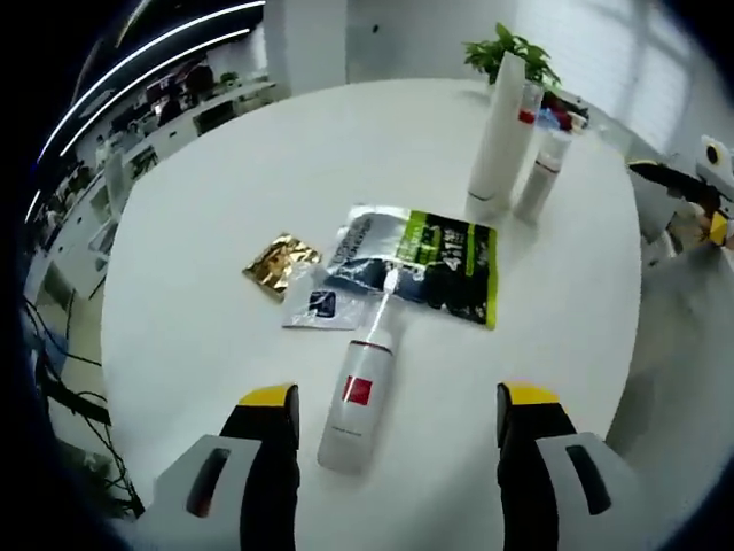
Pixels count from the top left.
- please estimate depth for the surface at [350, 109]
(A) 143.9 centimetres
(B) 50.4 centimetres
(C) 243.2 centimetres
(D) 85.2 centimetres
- (B) 50.4 centimetres
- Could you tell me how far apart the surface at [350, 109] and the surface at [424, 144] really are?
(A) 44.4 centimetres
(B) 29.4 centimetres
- (B) 29.4 centimetres
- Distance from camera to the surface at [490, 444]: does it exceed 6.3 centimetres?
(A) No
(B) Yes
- (B) Yes
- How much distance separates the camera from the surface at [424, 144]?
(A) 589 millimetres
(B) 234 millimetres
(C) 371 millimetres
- (C) 371 millimetres
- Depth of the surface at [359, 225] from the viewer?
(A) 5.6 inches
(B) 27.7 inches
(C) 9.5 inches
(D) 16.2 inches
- (C) 9.5 inches
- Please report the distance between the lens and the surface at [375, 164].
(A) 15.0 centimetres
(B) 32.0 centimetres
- (B) 32.0 centimetres
